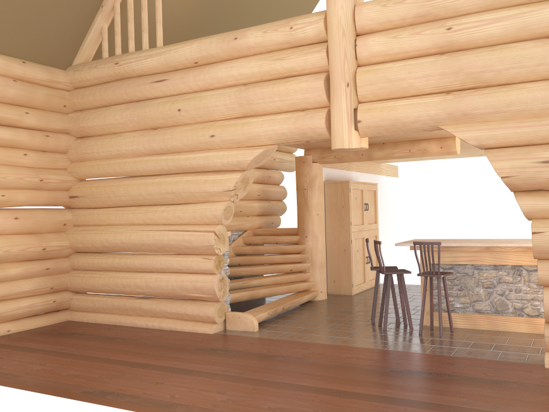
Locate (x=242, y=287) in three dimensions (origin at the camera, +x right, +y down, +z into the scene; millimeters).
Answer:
(-579, 1459, 10042)

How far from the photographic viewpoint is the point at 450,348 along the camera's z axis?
7074 millimetres

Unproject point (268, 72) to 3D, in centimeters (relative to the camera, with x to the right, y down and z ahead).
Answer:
(-8, -189, 800)

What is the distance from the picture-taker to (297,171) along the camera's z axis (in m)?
11.4

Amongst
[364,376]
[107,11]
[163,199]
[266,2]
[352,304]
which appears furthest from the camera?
[266,2]

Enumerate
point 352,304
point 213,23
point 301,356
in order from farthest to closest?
1. point 213,23
2. point 352,304
3. point 301,356

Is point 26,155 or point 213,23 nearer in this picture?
point 26,155

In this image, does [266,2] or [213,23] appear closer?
[213,23]

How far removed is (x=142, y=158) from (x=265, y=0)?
5568 mm

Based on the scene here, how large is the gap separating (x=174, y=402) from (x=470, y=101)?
15.3 feet

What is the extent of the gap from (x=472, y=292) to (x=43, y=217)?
700cm

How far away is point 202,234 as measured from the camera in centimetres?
842

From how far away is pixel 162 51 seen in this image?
8878 millimetres

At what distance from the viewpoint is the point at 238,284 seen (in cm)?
995

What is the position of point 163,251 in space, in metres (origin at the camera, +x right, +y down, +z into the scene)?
(-1.75, 0.72, 8.87)

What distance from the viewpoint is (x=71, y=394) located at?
567cm

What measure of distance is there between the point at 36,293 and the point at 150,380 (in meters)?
4.16

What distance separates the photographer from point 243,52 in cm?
822

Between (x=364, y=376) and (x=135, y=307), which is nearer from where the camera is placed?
(x=364, y=376)

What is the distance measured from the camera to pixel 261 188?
474 inches

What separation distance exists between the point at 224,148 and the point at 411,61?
2.99m

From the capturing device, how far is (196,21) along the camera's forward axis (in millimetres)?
11506

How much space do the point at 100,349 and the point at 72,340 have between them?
2.77ft
